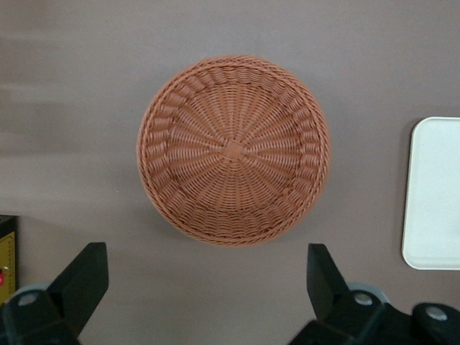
**For alignment with the basket seen at column 234, row 149, would you move the gripper left or right?**
Right.

**How far does the hand need to go straight ahead to be even with the basket seen at column 234, row 149?**
0.392 meters.

